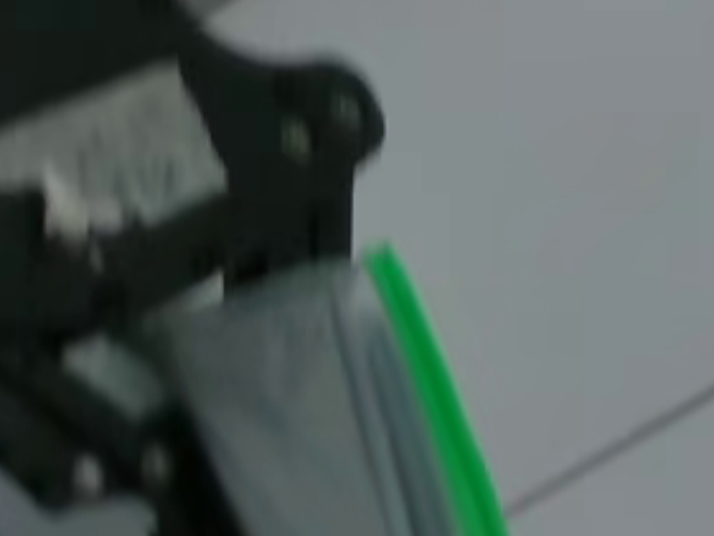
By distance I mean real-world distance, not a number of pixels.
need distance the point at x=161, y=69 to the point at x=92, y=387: Around 0.044 m
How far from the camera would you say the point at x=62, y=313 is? Around 0.190 m
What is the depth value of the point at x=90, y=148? Around 0.198 m
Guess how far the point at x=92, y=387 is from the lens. Around 0.201 m
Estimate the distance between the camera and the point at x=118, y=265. Around 0.194 m
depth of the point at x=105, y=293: Around 0.193 m
